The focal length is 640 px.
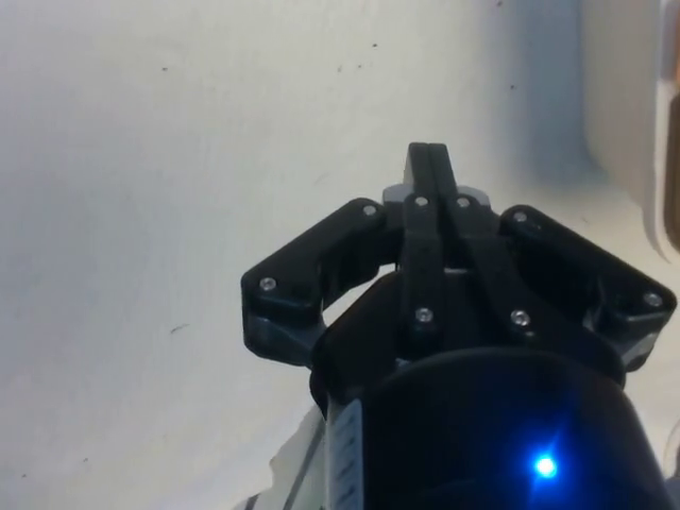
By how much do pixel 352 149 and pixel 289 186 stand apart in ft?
0.182

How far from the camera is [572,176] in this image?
519 mm

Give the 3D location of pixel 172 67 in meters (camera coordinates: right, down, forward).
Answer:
(-0.114, -0.134, 0.437)

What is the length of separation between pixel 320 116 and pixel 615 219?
0.874 feet

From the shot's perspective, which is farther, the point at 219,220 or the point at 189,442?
the point at 189,442

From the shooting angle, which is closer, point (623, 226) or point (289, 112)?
point (289, 112)

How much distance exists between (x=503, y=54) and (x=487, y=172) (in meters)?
0.090

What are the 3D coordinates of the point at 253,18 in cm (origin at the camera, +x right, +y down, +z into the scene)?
(-5.8, -16.3, 42.7)

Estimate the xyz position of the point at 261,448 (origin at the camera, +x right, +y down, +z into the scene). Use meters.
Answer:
(-0.079, 0.180, 0.641)

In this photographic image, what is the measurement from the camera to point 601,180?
0.523m

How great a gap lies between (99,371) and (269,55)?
12.22 inches

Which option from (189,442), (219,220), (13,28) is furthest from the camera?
(189,442)

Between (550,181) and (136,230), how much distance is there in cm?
32.7

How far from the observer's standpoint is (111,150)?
46.2cm

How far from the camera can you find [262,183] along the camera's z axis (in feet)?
1.607

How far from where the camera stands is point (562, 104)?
19.08 inches

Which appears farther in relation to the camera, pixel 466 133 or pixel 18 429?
pixel 18 429

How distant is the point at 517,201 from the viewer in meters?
0.525

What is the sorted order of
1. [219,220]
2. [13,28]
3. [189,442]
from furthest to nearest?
[189,442]
[219,220]
[13,28]

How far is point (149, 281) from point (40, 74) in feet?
0.564

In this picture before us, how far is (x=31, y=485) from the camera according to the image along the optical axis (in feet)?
2.059

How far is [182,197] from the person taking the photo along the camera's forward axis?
487mm

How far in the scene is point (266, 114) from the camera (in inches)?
18.18
